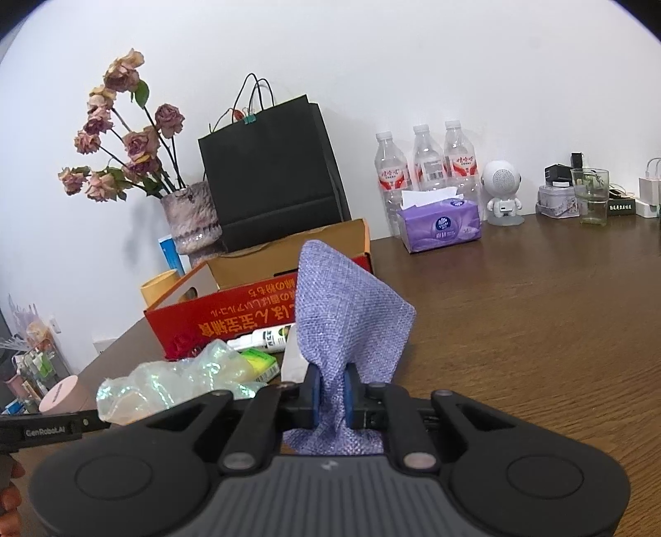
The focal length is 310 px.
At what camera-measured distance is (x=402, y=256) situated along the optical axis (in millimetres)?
516

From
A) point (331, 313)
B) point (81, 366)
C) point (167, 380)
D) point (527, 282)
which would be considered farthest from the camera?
point (81, 366)

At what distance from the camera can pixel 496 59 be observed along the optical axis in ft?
1.44

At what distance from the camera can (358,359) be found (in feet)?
0.51

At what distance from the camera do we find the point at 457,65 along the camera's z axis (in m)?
0.47

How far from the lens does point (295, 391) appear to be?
102mm

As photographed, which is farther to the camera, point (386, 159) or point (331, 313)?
point (386, 159)

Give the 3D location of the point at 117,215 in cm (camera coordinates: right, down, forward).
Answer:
(-68.4, -26.7, 78.7)

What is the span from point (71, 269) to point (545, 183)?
163.4 cm

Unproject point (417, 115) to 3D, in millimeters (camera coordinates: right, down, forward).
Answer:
(182, -384, 543)

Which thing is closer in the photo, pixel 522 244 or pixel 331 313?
pixel 331 313

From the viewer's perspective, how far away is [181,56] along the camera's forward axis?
0.54m

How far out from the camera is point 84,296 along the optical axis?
3.238ft

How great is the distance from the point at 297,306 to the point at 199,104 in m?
0.72

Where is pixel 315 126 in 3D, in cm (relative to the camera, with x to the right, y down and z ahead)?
(-2.8, -30.5, 48.5)

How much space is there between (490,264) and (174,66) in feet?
2.83

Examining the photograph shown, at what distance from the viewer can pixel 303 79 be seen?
0.55m

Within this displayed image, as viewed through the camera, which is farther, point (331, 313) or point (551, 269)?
point (551, 269)

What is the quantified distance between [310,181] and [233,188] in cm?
16.1

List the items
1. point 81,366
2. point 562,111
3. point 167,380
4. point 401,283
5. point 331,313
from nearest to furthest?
point 331,313
point 167,380
point 401,283
point 562,111
point 81,366

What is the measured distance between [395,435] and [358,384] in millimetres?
49

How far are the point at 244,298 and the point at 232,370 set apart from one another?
138 millimetres

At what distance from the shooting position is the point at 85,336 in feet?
3.64
